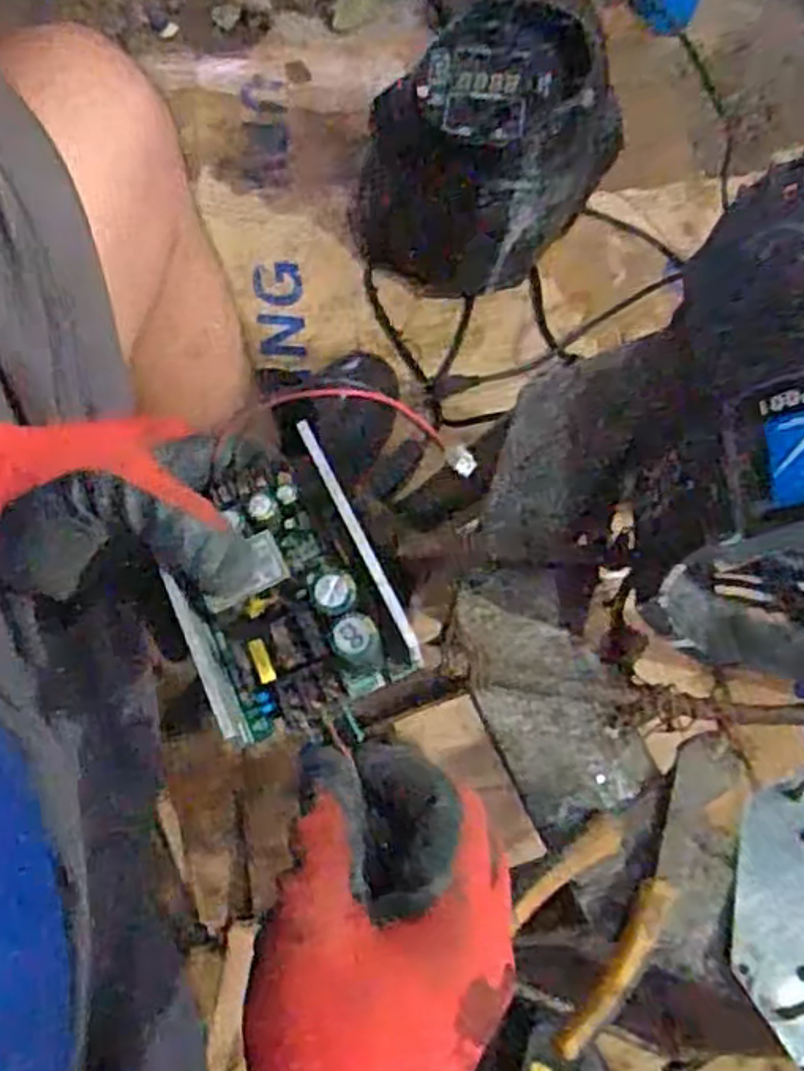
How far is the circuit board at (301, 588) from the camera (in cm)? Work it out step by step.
Endpoints: (224, 453), (351, 744)
Real size ≈ 12.7 cm
Size in the image = √((351 - 224)² + (744 - 453)²) = 318 px
Focal length ≈ 900 px
Depth = focal length × real size / size in the image = 900 × 12.7 / 318 = 35.9 cm
